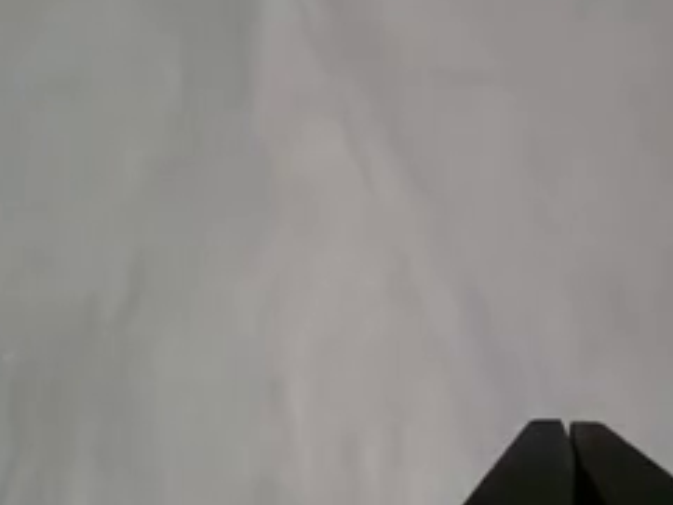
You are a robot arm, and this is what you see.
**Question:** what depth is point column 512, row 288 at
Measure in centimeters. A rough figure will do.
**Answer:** 16 centimeters

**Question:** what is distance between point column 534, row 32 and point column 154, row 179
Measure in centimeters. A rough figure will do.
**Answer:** 9 centimeters

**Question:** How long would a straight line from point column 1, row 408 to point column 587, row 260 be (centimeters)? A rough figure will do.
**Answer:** 10 centimeters

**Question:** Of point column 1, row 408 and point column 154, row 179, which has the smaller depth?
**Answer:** Point column 1, row 408

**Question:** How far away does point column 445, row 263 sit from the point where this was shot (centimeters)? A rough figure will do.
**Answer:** 16 centimeters

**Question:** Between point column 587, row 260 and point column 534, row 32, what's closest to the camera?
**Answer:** Point column 587, row 260

